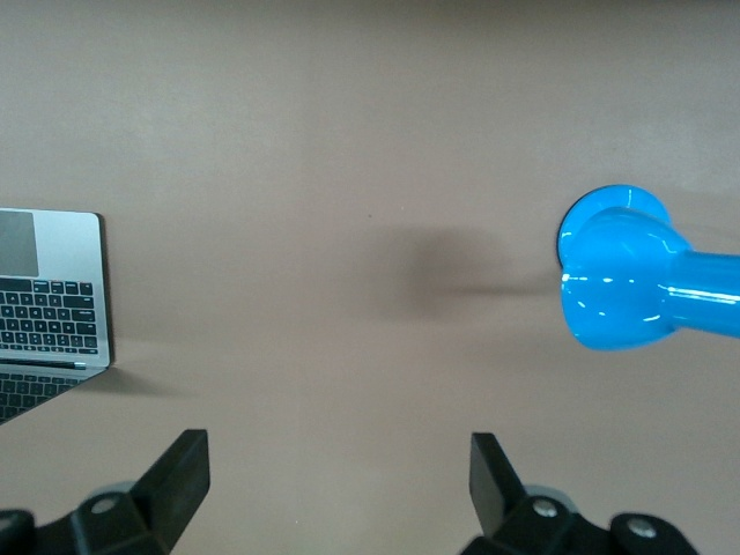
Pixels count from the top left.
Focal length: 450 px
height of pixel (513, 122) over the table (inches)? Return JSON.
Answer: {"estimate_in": 0.0}
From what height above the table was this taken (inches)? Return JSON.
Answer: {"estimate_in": 22.7}
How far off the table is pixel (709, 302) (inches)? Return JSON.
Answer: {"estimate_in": 11.8}
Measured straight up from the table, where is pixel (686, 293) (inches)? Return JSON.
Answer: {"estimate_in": 11.3}
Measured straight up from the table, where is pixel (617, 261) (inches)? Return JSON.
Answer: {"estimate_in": 9.7}
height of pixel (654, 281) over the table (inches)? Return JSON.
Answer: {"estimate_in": 10.5}
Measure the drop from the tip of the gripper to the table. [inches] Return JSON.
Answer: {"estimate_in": 16.9}
